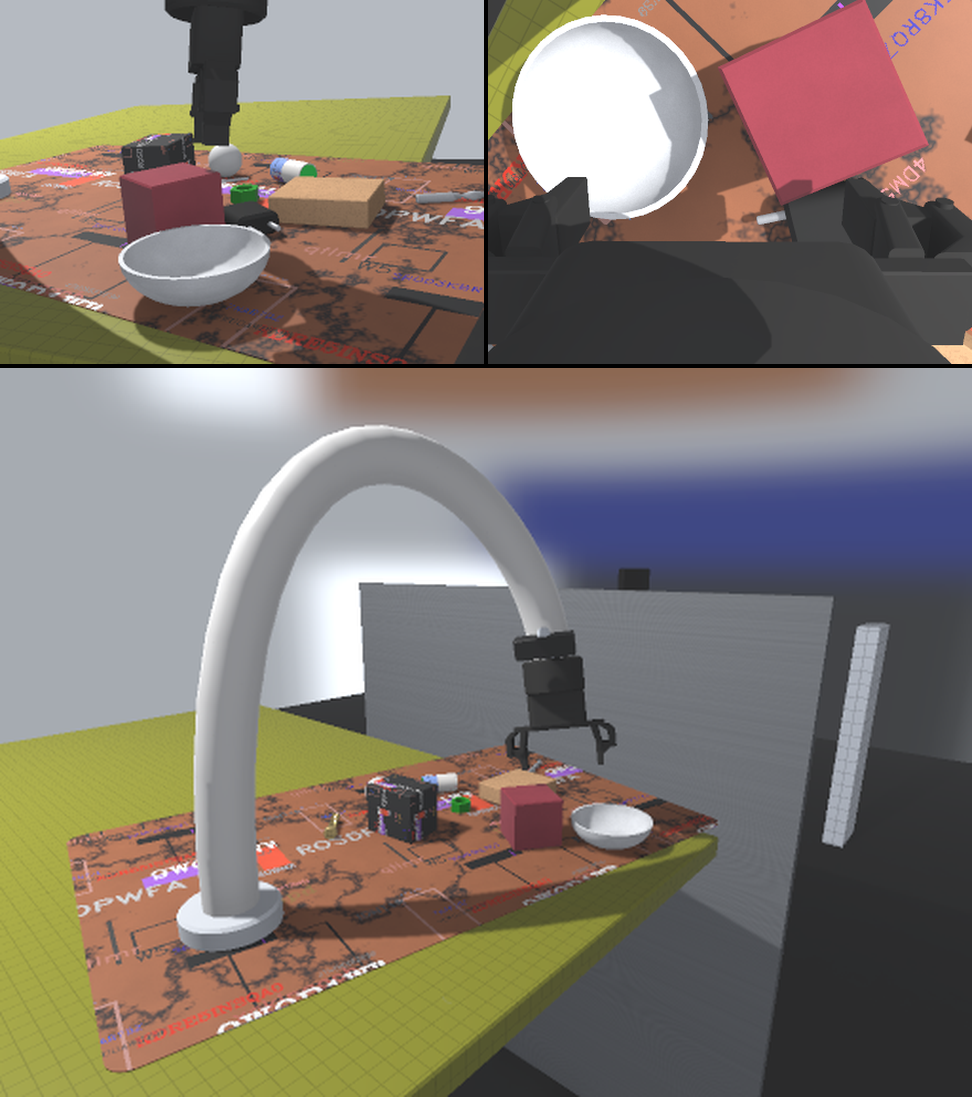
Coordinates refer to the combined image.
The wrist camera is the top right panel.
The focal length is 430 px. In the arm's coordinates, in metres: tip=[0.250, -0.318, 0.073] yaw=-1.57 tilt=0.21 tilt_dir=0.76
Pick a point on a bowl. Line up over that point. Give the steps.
Bowl: pixel (611, 114)
Going straight down, the gripper lands at: (740, 155)
Gap right in the image: about -0.069 m
Gap up in the image: about 0.020 m
Image right, in the arm's axes = (cos(yaw), sin(yaw)) = (cos(-1.57), sin(-1.57)) = (0.001, -1.000)
Image up, in the arm's axes = (-sin(yaw), cos(yaw)) = (1.000, 0.001)
Move = gap right * image right + gap up * image up = -0.069 * (0.001, -1.000) + 0.020 * (1.000, 0.001) = (0.020, 0.069) m
Goal = tip + move = (0.250, -0.318) + (0.020, 0.069) = (0.270, -0.249) m
Distance to move = sqrt(0.020^2 + 0.069^2) = 0.072 m
Lined up already (within 0.02 m)? 0.072 >= 0.02, so no
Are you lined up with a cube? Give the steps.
Cube: pixel (823, 103)
Going straight down, the gripper lands at: (740, 155)
Gap right in the image: about 0.036 m
Gap up in the image: about 0.031 m
Image right, in the arm's axes = (cos(yaw), sin(yaw)) = (cos(-1.57), sin(-1.57)) = (0.001, -1.000)
Image up, in the arm's axes = (-sin(yaw), cos(yaw)) = (1.000, 0.001)
Move = gap right * image right + gap up * image up = 0.036 * (0.001, -1.000) + 0.031 * (1.000, 0.001) = (0.031, -0.036) m
Goal = tip + move = (0.250, -0.318) + (0.031, -0.036) = (0.281, -0.354) m
Distance to move = sqrt(0.031^2 + (-0.036)^2) = 0.048 m
Lined up (within 0.02 m)? 0.048 >= 0.02, so no
